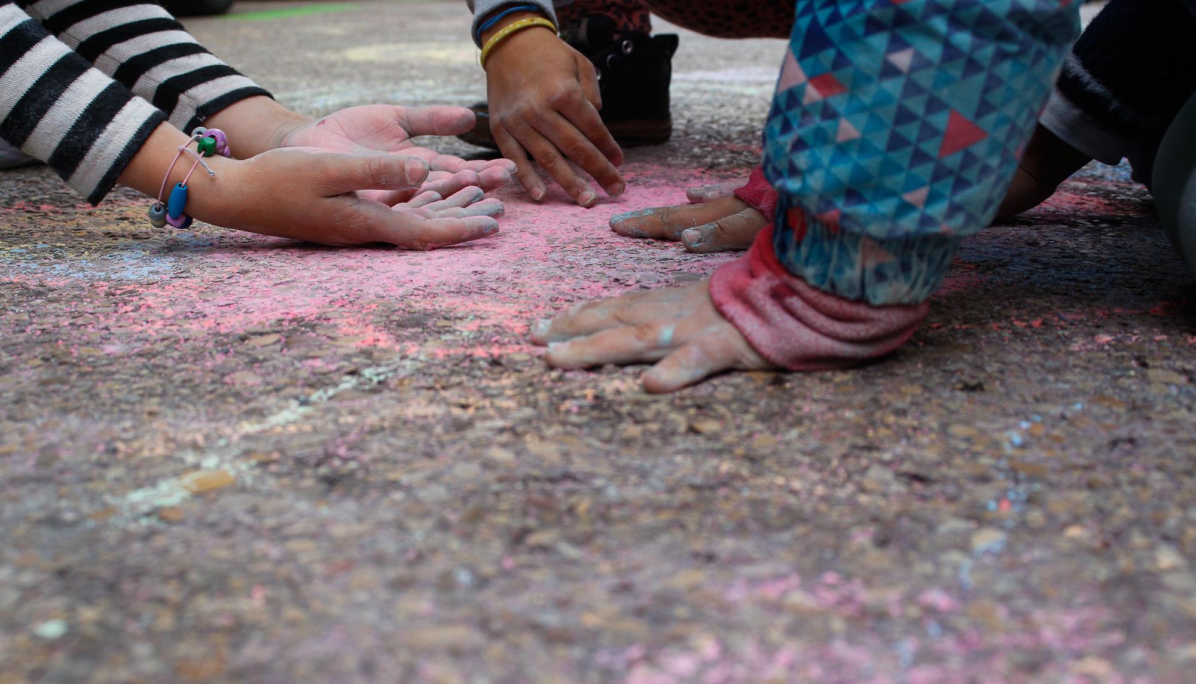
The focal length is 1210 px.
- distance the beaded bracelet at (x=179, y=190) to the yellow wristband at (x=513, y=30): 21.2 cm
